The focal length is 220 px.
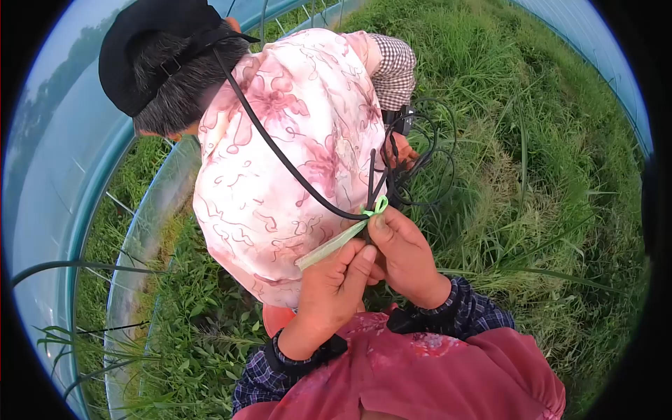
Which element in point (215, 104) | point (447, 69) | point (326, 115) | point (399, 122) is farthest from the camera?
point (447, 69)

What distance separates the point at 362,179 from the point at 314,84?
0.148 meters

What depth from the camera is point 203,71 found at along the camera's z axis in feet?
0.497

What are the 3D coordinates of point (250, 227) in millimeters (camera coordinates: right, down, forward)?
(-86, 22, 223)

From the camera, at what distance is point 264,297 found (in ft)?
1.029

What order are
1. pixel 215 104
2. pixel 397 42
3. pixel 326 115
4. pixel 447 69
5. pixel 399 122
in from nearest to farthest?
pixel 215 104
pixel 326 115
pixel 397 42
pixel 399 122
pixel 447 69

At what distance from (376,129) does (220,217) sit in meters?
0.271

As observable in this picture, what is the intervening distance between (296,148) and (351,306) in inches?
6.61

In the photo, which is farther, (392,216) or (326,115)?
(326,115)

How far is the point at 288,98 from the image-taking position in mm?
209

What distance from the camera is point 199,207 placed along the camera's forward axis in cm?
21.5

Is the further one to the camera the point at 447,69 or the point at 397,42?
the point at 447,69

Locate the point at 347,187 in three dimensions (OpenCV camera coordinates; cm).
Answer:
(2.3, -2.5, 28.1)

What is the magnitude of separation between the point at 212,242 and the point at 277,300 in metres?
0.147

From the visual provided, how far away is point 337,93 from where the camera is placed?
0.818 feet

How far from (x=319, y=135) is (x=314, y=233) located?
12.0cm

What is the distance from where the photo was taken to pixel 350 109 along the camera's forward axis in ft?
0.887

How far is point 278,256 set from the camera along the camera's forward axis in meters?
0.264

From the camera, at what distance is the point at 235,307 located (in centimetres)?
116.1

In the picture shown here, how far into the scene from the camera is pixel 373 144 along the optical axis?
1.079ft

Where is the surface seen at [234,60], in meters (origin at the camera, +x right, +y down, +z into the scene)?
(-0.100, -0.152, 0.170)

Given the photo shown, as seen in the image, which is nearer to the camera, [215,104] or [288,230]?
[215,104]

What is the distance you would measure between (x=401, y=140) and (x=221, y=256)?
1.487ft
